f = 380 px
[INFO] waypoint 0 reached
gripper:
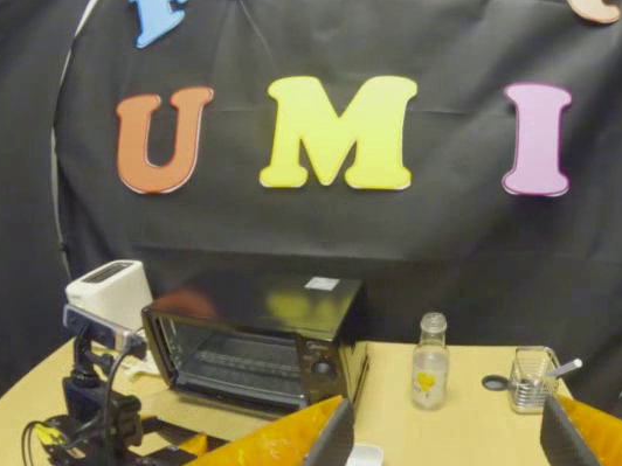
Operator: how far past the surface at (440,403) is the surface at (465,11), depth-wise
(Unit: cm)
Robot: About 14.4 centimetres.
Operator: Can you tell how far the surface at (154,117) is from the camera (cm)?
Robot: About 92.8 centimetres.
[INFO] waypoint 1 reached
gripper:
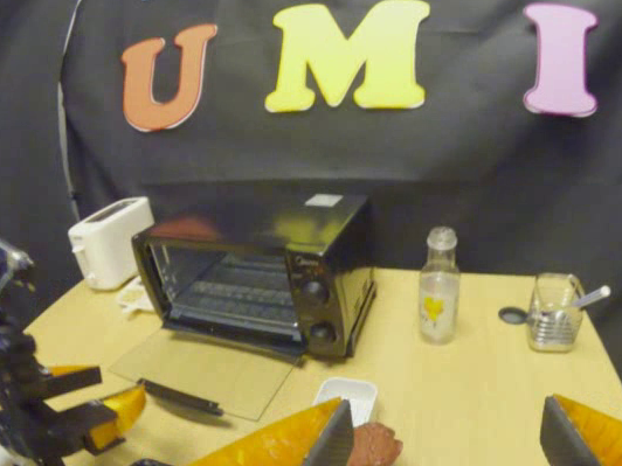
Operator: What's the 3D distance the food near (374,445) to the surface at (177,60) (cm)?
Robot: About 101.1 centimetres.
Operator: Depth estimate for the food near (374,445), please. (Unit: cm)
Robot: About 28.0 centimetres.
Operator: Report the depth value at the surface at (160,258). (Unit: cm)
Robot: About 57.5 centimetres.
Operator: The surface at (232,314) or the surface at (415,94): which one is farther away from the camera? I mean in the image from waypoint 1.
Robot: The surface at (415,94).
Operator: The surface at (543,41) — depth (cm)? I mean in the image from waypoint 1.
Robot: About 54.2 centimetres.
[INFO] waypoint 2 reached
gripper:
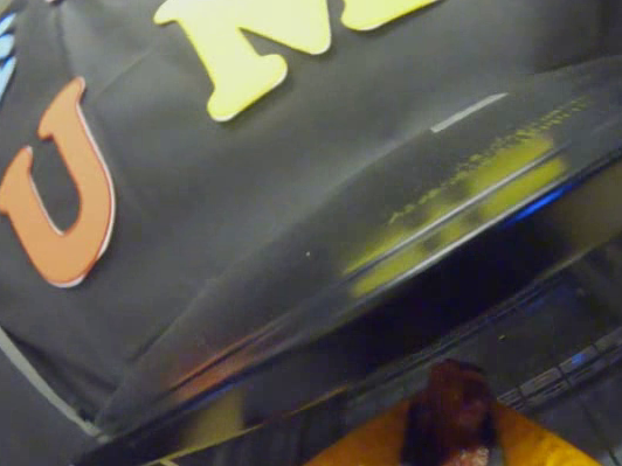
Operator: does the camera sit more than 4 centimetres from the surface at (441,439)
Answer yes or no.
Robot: Yes.
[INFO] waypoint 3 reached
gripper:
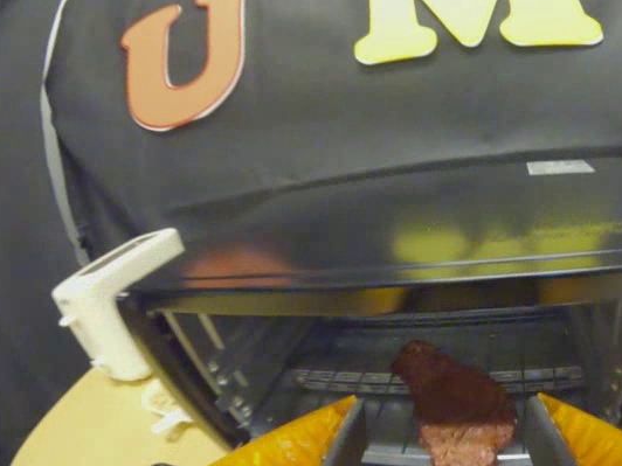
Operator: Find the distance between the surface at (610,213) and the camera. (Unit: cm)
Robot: About 13.5 centimetres.
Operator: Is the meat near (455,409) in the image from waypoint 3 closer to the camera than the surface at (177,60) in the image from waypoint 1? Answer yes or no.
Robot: Yes.
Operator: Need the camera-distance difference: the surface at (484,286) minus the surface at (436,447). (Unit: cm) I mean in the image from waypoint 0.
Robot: About 32.9 centimetres.
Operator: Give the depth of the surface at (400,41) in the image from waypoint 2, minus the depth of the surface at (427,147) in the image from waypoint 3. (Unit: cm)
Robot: -8.7 centimetres.
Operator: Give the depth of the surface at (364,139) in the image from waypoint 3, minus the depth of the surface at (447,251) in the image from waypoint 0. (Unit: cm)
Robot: -27.4 centimetres.
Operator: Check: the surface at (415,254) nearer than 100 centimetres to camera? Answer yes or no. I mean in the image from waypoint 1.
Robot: Yes.
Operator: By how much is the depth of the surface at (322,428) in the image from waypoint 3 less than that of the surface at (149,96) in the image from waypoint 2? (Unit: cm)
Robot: 33.1 centimetres.
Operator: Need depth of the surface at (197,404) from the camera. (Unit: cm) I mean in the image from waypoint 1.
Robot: About 38.3 centimetres.
